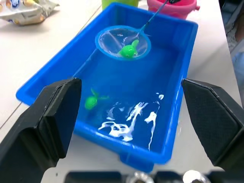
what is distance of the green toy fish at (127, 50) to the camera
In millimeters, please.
212 mm.
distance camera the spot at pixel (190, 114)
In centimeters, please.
About 8.9 cm.
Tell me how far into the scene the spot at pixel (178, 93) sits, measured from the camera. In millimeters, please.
Approximately 178 mm.
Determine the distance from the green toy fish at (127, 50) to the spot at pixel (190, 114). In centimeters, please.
Around 14.5 cm.
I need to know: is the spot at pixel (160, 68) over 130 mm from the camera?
Yes.
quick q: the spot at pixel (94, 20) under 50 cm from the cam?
Yes.
